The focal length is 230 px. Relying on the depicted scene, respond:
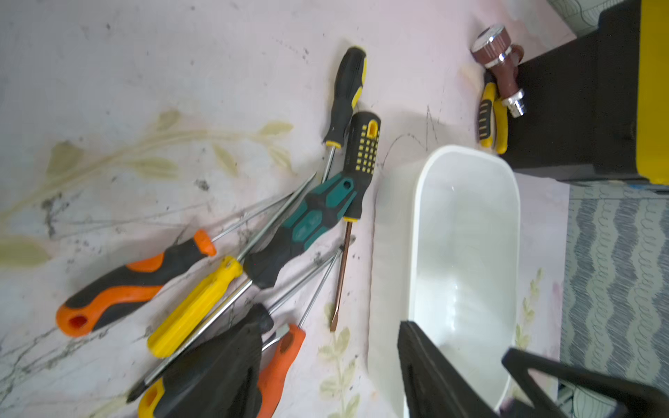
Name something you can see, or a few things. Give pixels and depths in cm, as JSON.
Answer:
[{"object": "maroon tap fitting", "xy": [498, 63], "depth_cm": 30.4}]

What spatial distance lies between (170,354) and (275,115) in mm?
173

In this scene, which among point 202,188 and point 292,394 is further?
point 292,394

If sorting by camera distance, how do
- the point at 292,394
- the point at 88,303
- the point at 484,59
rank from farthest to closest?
the point at 484,59 > the point at 292,394 > the point at 88,303

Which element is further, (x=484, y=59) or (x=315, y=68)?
(x=484, y=59)

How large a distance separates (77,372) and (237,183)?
141 mm

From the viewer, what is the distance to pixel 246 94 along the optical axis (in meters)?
0.18

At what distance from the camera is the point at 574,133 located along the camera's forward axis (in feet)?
0.90

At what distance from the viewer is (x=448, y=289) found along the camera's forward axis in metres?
0.30

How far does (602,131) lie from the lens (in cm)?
25.0

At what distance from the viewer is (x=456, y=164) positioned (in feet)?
0.77

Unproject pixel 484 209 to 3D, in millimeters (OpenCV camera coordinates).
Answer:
(184, 7, 279)

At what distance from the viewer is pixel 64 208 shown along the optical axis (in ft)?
0.44

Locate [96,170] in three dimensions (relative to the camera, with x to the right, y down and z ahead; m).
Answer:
(-0.141, -0.019, 0.141)

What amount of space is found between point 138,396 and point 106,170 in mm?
138

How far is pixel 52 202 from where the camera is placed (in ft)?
0.44

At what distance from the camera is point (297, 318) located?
0.677ft

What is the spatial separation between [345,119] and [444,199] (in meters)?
0.17
